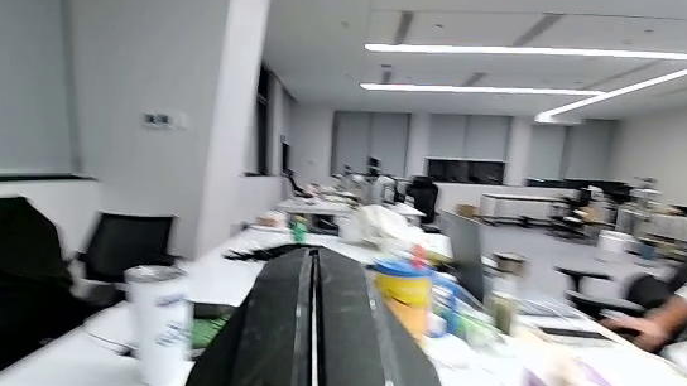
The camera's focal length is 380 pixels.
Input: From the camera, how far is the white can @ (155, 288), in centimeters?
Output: 55.6
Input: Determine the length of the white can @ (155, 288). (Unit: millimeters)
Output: 175
